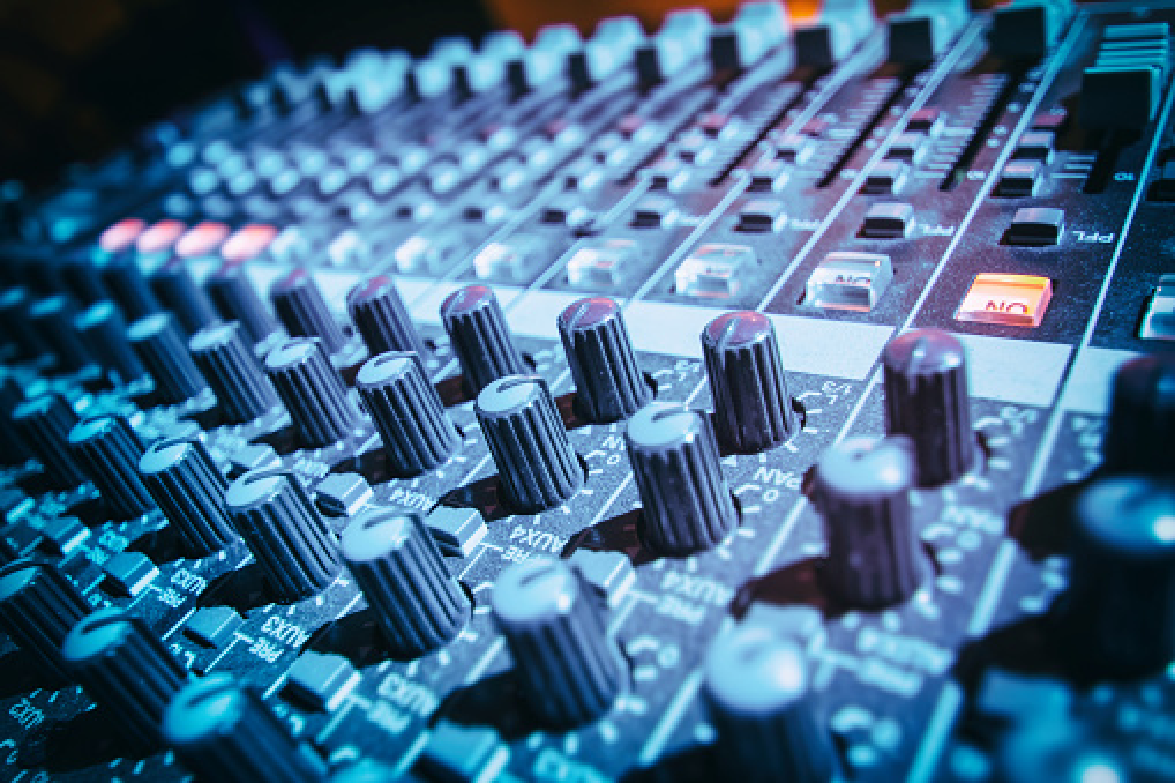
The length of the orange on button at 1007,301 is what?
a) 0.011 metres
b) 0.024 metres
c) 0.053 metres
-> a)
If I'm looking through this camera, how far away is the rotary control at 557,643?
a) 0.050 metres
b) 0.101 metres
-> b)
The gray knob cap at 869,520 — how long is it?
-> 0.015 metres
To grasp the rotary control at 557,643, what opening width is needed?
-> 0.009 metres
